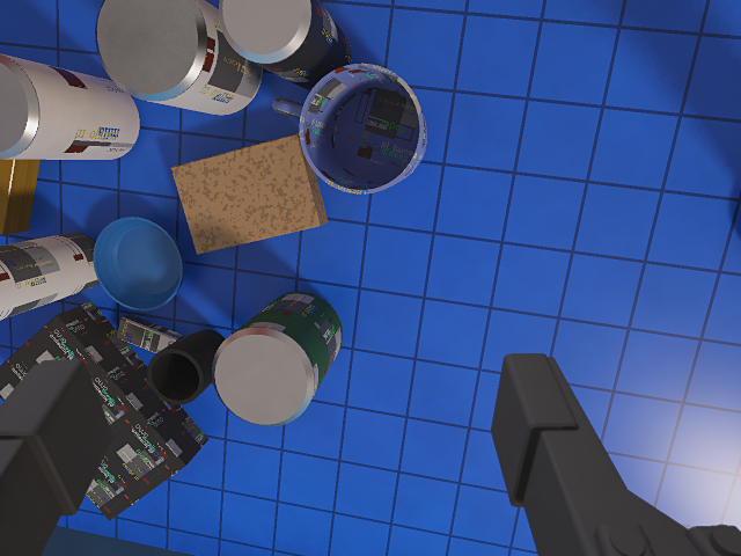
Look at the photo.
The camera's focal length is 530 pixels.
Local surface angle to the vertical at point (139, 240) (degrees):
90 degrees
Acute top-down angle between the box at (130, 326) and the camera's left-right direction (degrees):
20 degrees
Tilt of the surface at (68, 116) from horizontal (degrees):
90 degrees
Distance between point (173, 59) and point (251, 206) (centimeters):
12.6 cm
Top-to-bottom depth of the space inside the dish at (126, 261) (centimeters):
1.8 cm
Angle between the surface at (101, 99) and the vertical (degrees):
0 degrees
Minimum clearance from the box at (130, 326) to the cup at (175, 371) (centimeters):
0.5 cm
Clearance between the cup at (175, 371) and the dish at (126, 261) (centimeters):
3.2 cm
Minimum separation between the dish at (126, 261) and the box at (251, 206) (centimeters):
1.7 cm
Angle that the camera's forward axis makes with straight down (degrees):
15 degrees
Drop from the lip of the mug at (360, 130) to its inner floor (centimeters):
8.9 cm
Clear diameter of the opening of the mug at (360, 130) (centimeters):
7.4 cm
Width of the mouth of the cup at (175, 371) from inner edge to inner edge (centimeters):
4.1 cm
